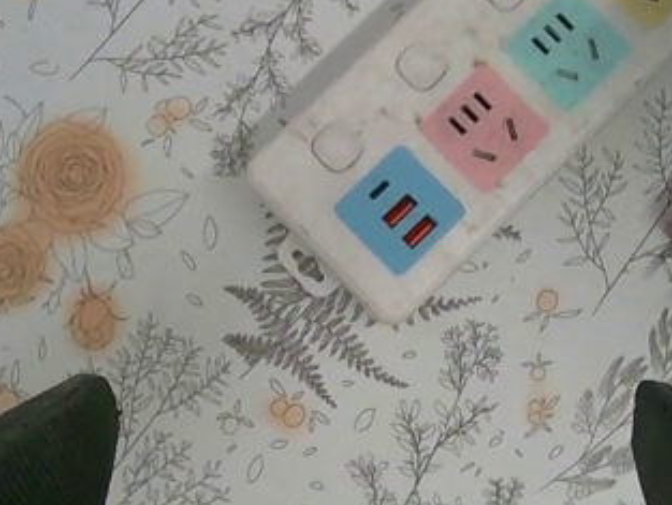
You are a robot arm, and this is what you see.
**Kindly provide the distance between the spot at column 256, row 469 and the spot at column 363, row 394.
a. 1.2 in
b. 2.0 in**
b

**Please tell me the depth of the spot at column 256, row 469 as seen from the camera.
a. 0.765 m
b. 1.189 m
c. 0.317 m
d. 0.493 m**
c

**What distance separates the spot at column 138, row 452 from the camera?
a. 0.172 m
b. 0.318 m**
b

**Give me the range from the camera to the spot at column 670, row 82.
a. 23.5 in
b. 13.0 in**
b

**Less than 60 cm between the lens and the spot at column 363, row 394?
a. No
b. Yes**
b

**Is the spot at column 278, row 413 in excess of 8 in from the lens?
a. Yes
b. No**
a

